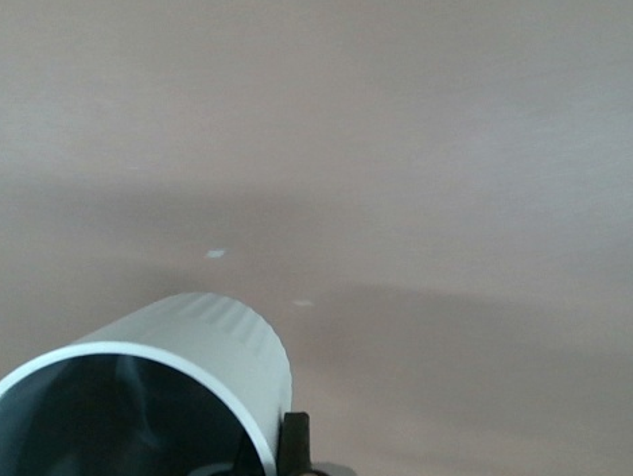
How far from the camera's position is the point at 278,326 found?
0.333 meters

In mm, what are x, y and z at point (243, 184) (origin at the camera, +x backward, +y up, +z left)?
(-325, 33, 46)

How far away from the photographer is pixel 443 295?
0.320 meters

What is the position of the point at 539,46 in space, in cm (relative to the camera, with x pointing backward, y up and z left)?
(-29.9, 10.9, -12.7)

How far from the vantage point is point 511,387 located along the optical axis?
12.69 inches

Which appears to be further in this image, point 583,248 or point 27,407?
point 583,248

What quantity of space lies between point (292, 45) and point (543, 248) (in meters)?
0.193

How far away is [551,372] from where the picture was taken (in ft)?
1.046

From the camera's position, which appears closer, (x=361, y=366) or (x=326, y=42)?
(x=326, y=42)

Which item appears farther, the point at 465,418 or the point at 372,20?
the point at 465,418

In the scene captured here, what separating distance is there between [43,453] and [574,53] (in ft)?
1.053

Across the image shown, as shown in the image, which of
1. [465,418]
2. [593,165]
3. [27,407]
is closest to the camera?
[27,407]

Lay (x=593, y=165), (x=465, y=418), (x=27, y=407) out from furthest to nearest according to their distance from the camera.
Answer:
(x=465, y=418) → (x=593, y=165) → (x=27, y=407)

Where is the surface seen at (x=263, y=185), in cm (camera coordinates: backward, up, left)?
(-32.4, 3.2, 3.3)

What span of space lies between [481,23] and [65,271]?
0.991ft

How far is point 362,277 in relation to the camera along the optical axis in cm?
32.4

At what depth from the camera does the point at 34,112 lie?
33.3 cm

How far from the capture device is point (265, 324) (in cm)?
26.3

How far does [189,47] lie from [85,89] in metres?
0.072

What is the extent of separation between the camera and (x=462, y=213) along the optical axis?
31.4 cm

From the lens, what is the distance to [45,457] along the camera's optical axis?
165 millimetres

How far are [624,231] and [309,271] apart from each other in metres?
0.188

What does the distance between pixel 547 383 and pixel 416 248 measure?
0.117 metres
